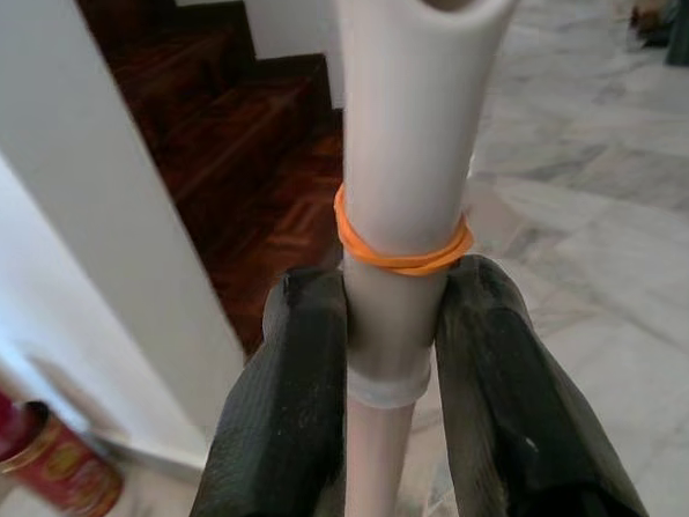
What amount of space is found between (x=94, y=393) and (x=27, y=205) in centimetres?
44.2

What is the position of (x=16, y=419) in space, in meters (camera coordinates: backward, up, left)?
(-0.760, -0.255, 0.519)

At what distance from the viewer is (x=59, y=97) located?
17.66 inches

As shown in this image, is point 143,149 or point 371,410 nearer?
point 371,410

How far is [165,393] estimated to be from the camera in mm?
673

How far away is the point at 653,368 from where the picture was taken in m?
0.873

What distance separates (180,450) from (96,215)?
48.2 centimetres

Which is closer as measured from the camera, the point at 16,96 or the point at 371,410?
the point at 371,410

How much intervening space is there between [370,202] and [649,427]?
95.6cm

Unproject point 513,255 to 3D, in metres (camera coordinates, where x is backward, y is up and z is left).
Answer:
(-1.184, 0.008, -0.429)

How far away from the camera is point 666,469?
2.517 ft

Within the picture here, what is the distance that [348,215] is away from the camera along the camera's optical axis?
0.249 ft

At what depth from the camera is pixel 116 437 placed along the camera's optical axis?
2.847 feet

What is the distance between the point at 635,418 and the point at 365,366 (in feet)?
3.025

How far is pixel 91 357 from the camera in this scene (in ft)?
2.213

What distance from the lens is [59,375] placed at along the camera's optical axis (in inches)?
30.75

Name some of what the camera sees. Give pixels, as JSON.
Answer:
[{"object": "cream broom handle", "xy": [407, 110]}, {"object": "orange rubber band", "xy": [406, 264]}]

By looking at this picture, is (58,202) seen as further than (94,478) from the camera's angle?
No
